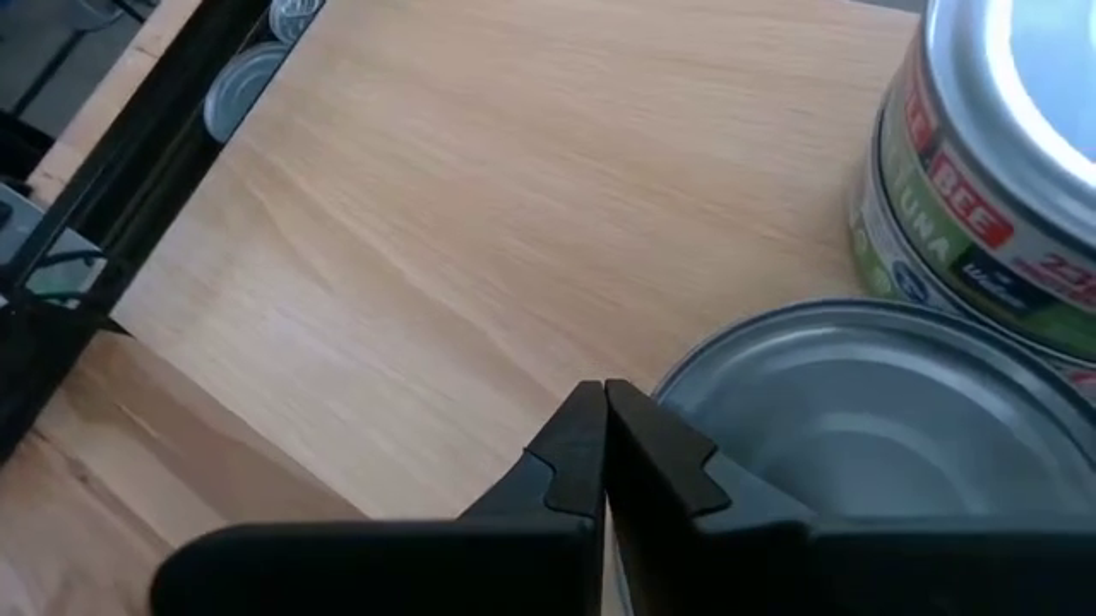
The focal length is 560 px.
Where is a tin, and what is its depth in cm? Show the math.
Pixel: (245, 76)
Endpoints: (208, 129), (267, 44)
Size in pixels = √((267 − 208)² + (129 − 44)²) = 103 px
True size ≈ 7.9 cm
Distance = focal length × true size ÷ size in pixels = 560 × 7.9 ÷ 103 = 43.0 cm
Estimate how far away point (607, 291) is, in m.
0.302
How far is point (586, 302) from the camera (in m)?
0.303
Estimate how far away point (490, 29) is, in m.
0.378
